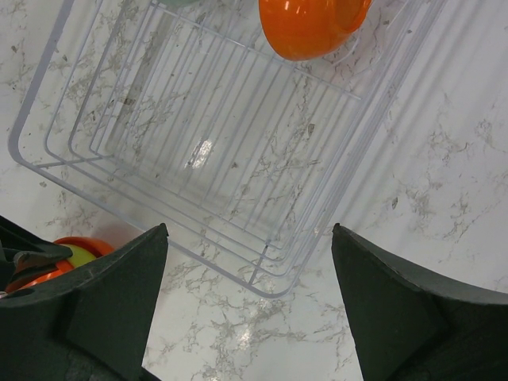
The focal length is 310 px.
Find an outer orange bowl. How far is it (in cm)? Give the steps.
Pixel: (304, 29)
Opposite edges: (263, 30), (355, 30)
Size in pixels = 355 - 263 = 92 px
Physical size ≈ 8.2 cm
Depth = focal length · physical size / size in pixels = 310 · 8.2 / 92 = 27.6 cm
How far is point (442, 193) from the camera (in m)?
0.347
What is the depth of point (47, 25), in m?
0.414
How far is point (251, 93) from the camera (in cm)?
37.5
